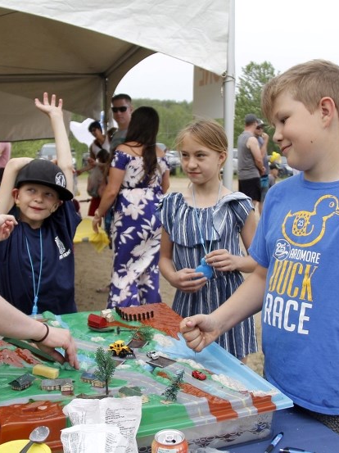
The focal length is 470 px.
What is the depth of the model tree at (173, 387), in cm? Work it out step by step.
Endpoints: (180, 370), (169, 401)
Actual span ≈ 7.3 cm
Span in pixels = sqrt((180 - 169)^2 + (401 - 370)^2) = 33 px
Depth = focal length * actual span / span in pixels = 470 * 7.3 / 33 = 104.0 cm
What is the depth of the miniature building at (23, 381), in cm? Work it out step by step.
Endpoints: (12, 389), (33, 376)
Actual span ≈ 5.9 cm
Span in pixels = sqrt((33 - 12)^2 + (389 - 376)^2) = 25 px
Depth = focal length * actual span / span in pixels = 470 * 5.9 / 25 = 110.9 cm
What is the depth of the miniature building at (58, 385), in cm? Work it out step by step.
Endpoints: (40, 385), (72, 384)
Actual span ≈ 7.4 cm
Span in pixels = sqrt((72 - 40)^2 + (385 - 384)^2) = 32 px
Depth = focal length * actual span / span in pixels = 470 * 7.4 / 32 = 108.7 cm
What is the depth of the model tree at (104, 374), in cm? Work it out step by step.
Endpoints: (103, 348), (107, 395)
Actual span ≈ 10.9 cm
Span in pixels = sqrt((107 - 103)^2 + (395 - 348)^2) = 47 px
Depth = focal length * actual span / span in pixels = 470 * 10.9 / 47 = 109.0 cm
